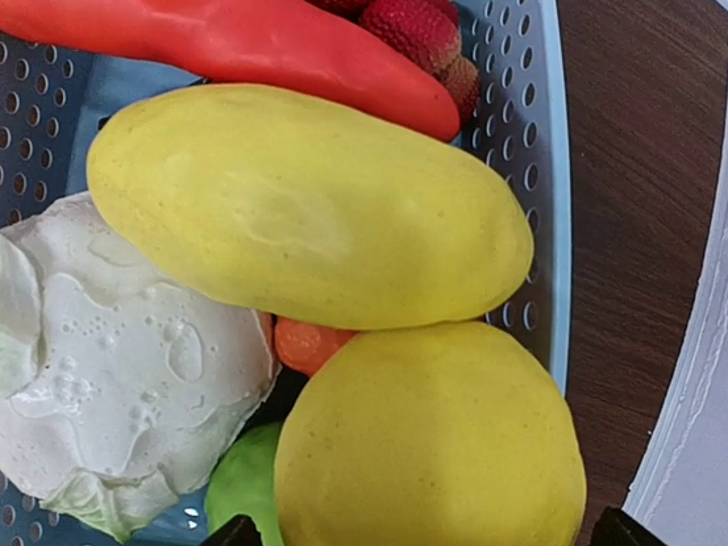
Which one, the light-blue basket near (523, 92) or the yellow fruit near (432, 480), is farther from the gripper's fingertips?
The light-blue basket
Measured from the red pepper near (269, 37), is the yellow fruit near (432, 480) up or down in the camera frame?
Down
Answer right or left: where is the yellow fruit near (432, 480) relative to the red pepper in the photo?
Right
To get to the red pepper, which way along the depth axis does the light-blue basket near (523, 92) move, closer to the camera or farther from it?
Closer
